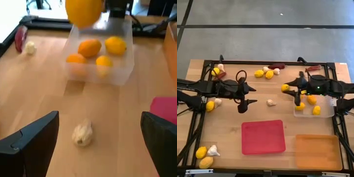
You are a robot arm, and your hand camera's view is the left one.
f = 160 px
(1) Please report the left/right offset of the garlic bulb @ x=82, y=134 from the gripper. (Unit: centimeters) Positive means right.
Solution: -1.8
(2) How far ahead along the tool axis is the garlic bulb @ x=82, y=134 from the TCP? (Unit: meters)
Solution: 0.155
